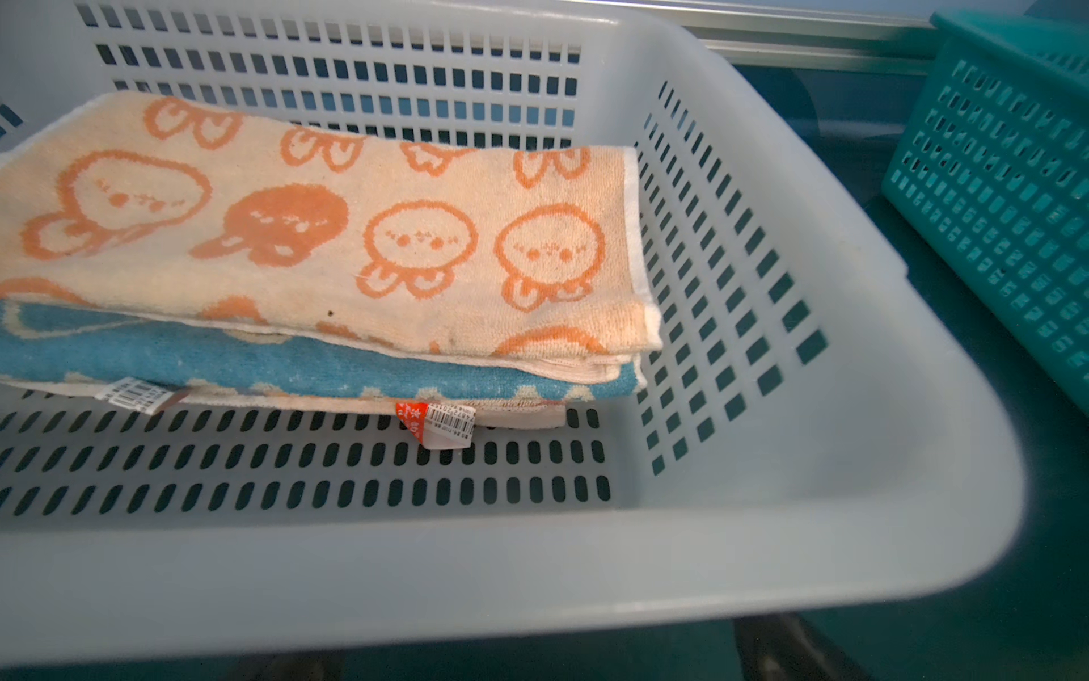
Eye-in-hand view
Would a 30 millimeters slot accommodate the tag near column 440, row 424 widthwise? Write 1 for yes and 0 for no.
1

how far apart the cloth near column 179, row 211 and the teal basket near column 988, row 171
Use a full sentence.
The cloth near column 179, row 211 and the teal basket near column 988, row 171 are 437 millimeters apart.

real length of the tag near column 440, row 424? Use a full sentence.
At full length, the tag near column 440, row 424 measures close to 26 millimeters.

